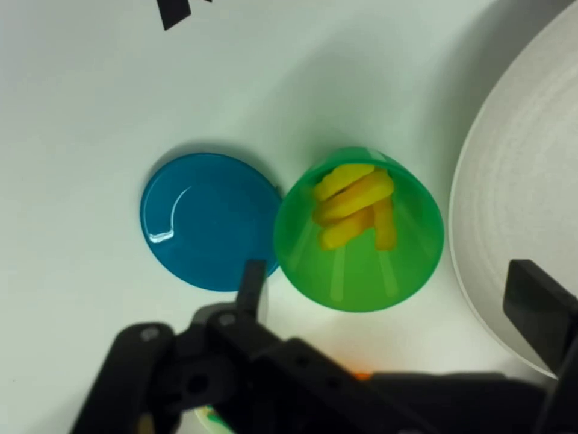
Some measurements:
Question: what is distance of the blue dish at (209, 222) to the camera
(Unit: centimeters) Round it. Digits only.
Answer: 29

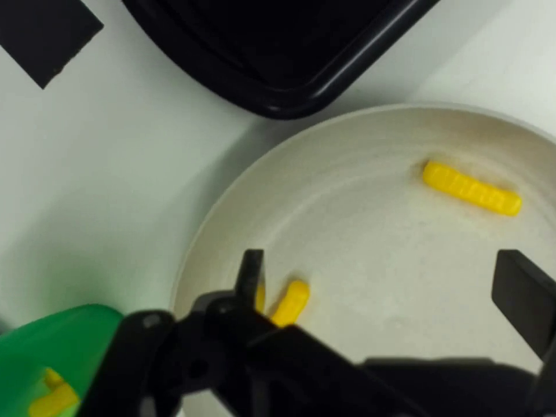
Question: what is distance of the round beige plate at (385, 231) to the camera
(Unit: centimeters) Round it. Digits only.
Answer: 24

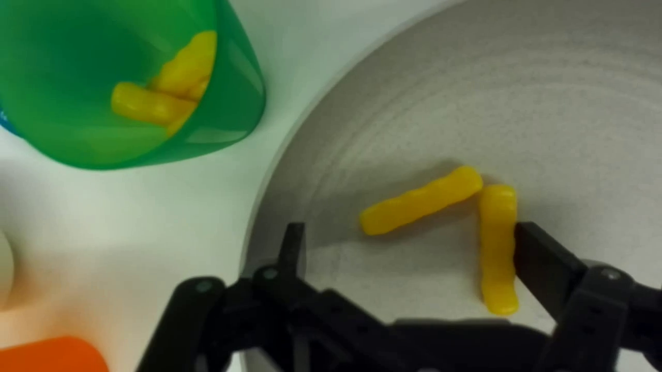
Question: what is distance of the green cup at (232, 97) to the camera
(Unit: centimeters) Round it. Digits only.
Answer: 13

